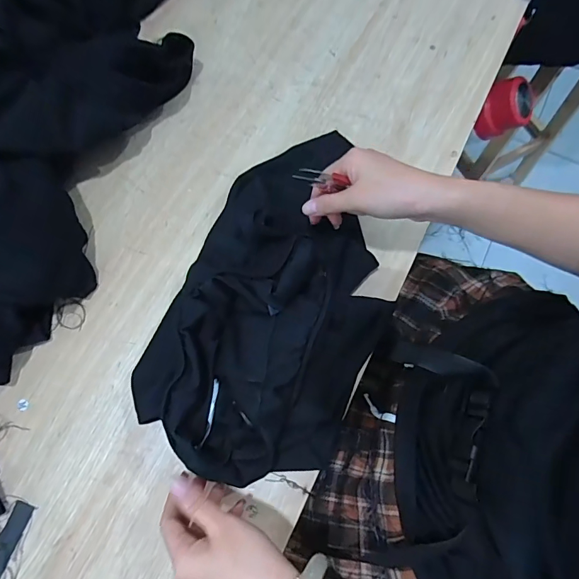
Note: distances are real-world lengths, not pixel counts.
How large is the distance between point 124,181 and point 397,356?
376 millimetres

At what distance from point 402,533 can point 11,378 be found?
412 mm

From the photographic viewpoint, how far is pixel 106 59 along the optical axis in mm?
447

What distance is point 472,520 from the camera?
1.041 feet

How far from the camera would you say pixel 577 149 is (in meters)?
1.428

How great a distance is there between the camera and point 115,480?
38.8cm

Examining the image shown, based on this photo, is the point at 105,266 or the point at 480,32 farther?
the point at 480,32

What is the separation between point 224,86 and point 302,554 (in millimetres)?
560

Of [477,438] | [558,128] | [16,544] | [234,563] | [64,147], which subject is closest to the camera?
[234,563]

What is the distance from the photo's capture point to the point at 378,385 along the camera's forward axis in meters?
0.465

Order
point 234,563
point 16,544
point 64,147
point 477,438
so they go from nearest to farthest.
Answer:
1. point 234,563
2. point 477,438
3. point 16,544
4. point 64,147

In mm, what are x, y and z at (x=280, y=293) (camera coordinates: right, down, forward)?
(-10, 5, 404)

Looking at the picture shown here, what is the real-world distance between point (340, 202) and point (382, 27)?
1.127 ft

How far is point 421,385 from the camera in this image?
0.366 m

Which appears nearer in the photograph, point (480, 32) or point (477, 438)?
point (477, 438)

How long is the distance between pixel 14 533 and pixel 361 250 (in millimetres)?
439

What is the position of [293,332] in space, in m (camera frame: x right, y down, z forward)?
(0.004, 0.044, 0.404)

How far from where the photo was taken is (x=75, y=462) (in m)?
0.391

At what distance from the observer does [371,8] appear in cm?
57.1

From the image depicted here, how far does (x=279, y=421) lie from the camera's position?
37.3 centimetres

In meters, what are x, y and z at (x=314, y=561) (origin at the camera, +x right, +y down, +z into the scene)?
(0.018, 0.203, 0.294)

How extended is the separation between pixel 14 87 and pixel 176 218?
7.67 inches
